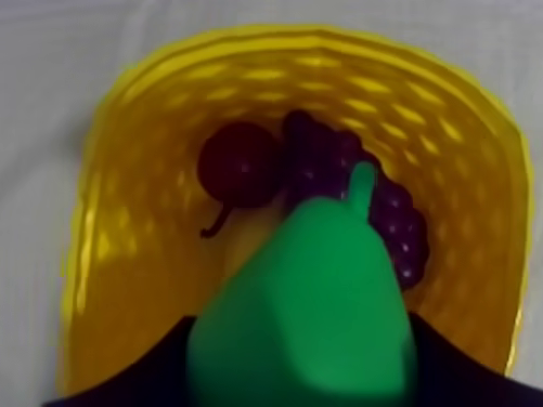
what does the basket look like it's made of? it looks like plastic.
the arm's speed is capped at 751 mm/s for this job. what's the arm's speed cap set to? 751 mm/s
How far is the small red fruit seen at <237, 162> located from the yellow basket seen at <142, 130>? ~6.0 centimeters
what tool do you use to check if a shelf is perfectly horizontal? a spirit level
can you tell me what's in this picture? a blurry view down into a yellow basket on a pale cloth, with toy-looking fruit inside and a green pear-shaped one up close in front of the camera.
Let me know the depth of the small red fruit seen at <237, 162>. ~24.2 centimeters
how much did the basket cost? i can't tell the price from a photo.
